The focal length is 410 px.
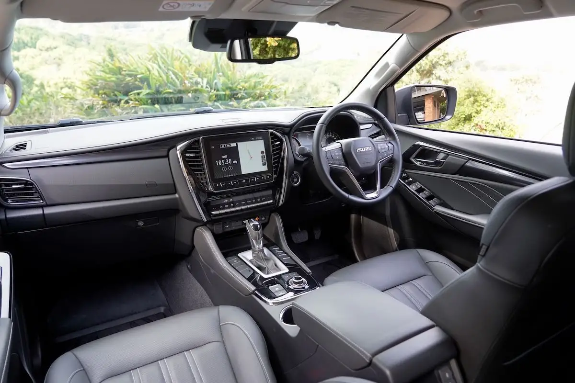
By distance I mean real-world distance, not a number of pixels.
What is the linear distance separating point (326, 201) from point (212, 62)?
123 cm

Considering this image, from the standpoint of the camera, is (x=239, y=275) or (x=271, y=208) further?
(x=271, y=208)

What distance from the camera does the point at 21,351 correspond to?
5.32 feet

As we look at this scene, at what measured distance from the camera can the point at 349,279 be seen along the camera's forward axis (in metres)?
2.12

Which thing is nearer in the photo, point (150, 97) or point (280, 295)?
point (280, 295)

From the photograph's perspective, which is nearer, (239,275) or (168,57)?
(239,275)

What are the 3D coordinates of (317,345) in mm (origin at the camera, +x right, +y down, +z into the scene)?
(101, 515, 1381)

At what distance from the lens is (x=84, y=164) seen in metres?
2.10

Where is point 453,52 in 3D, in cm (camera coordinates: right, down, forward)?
(116, -97, 288)

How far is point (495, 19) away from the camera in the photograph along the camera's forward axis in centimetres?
225

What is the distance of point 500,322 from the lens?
990mm

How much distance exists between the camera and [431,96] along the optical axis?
3066mm

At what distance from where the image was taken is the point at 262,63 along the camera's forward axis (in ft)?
8.38

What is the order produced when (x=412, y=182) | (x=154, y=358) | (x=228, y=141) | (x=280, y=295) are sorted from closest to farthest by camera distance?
(x=154, y=358)
(x=280, y=295)
(x=228, y=141)
(x=412, y=182)

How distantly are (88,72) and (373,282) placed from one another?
2051 mm

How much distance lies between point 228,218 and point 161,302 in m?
0.75

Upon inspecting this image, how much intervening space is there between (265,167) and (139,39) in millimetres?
1081

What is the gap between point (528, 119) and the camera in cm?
269

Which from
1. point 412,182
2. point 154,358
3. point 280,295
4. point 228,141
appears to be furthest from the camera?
point 412,182

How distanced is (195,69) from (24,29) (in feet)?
3.49

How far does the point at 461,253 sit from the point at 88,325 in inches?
90.9

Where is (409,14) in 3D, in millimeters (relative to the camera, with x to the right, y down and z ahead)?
(652, -947, 2215)

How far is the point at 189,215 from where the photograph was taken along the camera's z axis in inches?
95.3
